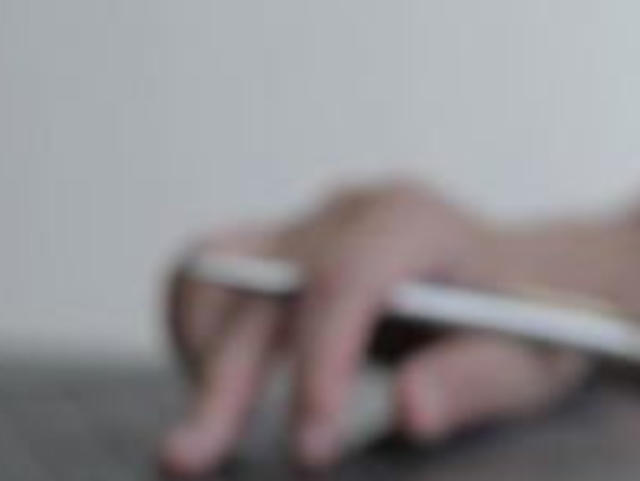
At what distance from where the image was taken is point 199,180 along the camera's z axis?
2.89 meters

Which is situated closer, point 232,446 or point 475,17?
point 232,446

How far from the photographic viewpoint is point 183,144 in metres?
2.88

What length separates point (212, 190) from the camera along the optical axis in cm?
289

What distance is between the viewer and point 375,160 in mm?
2913

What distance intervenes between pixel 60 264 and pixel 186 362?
1835 mm

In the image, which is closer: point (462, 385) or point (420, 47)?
point (462, 385)

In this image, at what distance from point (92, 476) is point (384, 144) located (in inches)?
79.5

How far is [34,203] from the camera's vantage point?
2859 millimetres

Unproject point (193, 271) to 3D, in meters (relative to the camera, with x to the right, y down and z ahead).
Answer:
(-0.05, 0.01, 1.03)

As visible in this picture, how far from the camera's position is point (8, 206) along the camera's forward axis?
2847 mm

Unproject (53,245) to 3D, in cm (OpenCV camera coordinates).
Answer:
(-27, 1, 287)

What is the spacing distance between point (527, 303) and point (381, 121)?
1.90 meters

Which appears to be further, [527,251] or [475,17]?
[475,17]

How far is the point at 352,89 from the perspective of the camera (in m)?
2.90

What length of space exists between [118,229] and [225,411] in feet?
6.43

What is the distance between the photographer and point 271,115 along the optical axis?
289 centimetres

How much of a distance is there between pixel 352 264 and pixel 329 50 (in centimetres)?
194

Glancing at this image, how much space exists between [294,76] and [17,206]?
12.3 inches

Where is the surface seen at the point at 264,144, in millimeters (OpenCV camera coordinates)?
(-57, -100, 2891)

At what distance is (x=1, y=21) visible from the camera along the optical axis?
2.81 metres
